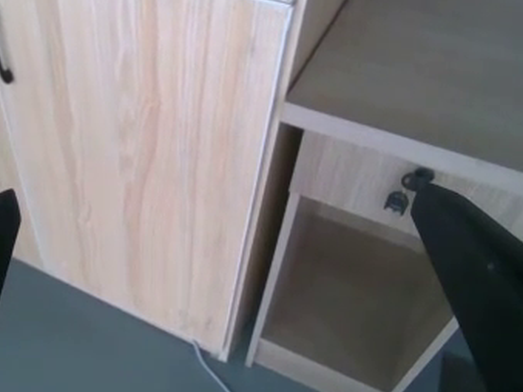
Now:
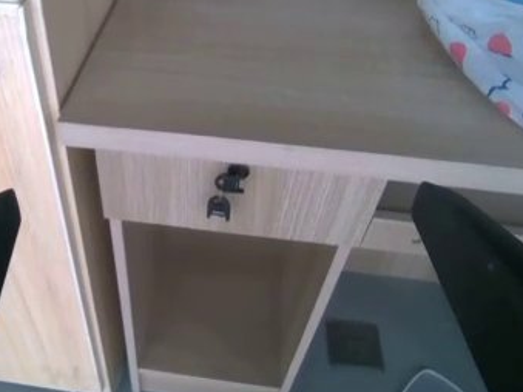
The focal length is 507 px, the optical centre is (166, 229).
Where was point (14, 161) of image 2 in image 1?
[235, 126]
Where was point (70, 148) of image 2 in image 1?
[283, 125]
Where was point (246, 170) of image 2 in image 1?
[431, 174]
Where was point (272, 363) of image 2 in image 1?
[386, 369]
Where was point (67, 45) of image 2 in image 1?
[303, 42]
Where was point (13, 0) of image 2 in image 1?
[287, 1]
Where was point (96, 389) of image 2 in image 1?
[218, 345]
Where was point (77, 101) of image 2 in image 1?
[300, 88]
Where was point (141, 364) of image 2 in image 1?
[263, 335]
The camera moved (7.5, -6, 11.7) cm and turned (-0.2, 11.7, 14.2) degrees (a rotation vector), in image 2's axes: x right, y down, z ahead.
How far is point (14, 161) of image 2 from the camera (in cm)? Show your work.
Same point in image 1: (235, 126)
Lens distortion: small
Corrected for the turn = (235, 126) rotated by (0.2, -11.7, -14.2) degrees = (104, 123)
Parallax in x = 104 - 14 = 90 px
Pixels from centre = 104 - 166 = -62 px
Depth = (focal length · move right - pixels from centre · move ahead) / parallax = (507 · 7.5 - (-62) · 11.7) / 90 = (3802.5 - (-725.4)) / 90 = 4527.9 / 90 = 50.3 cm
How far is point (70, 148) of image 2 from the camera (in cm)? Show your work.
Same point in image 1: (283, 125)
Lens distortion: small
Corrected for the turn = (283, 125) rotated by (0.2, -11.7, -14.2) degrees = (150, 113)
Parallax in x = 150 - 70 = 80 px
Pixels from centre = 150 - 166 = -16 px
Depth = (focal length · move right - pixels from centre · move ahead) / parallax = (507 · 7.5 - (-16) · 11.7) / 80 = (3802.5 - (-187.2)) / 80 = 3989.7 / 80 = 49.9 cm
